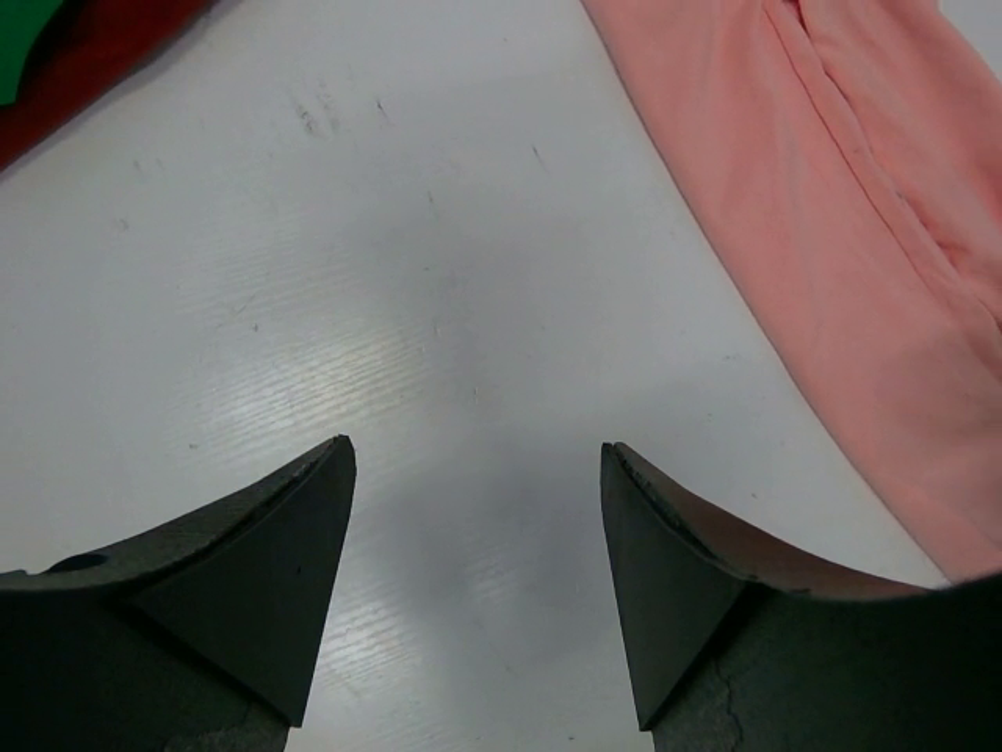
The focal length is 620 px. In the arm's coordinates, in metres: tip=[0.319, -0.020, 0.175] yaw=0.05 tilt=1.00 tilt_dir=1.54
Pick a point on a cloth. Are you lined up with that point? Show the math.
Cloth: pixel (825, 132)
Spot straight below the gripper: (448, 451)
Offset right in the image ~ 0.208 m
Offset up in the image ~ 0.181 m
Image right, in the arm's axes = (cos(yaw), sin(yaw)) = (cos(0.05), sin(0.05)) = (0.999, 0.050)
Image up, in the arm's axes = (-sin(yaw), cos(yaw)) = (-0.050, 0.999)
Move = offset right * image right + offset up * image up = 0.208 * (0.999, 0.050) + 0.181 * (-0.050, 0.999) = (0.199, 0.191) m
Target = tip + move = (0.319, -0.020) + (0.199, 0.191) = (0.518, 0.171) m
Distance to move = sqrt(0.199**2 + 0.191**2) = 0.276 m
Lined up (within 0.02 m)? 0.276 >= 0.02, so no
